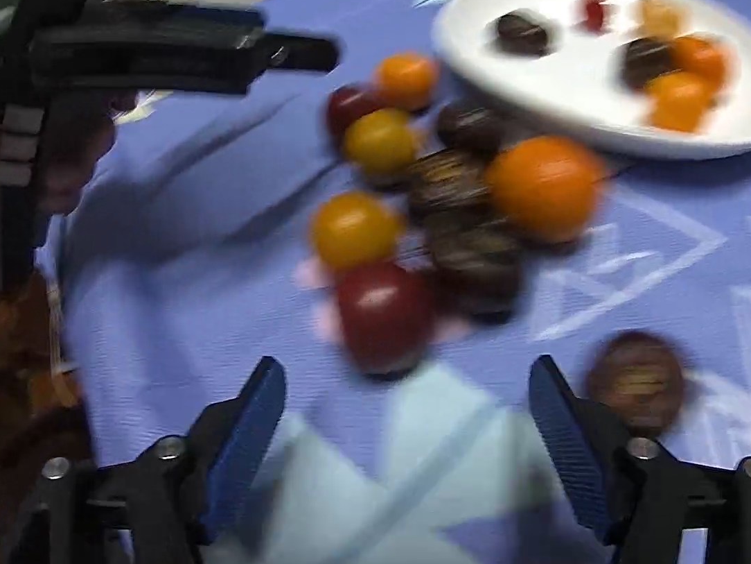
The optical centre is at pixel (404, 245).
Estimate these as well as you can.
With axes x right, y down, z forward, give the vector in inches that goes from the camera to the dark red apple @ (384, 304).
-0.3, 0.6, 5.2

